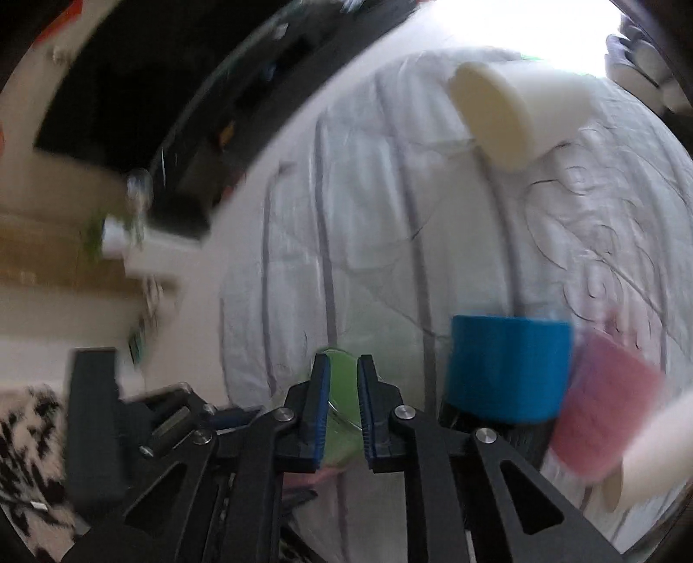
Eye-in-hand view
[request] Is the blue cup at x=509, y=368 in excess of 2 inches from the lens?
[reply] Yes.
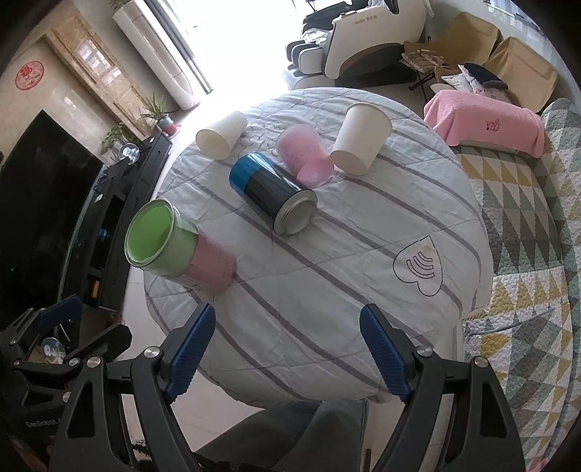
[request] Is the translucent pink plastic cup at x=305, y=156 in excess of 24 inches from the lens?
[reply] No.
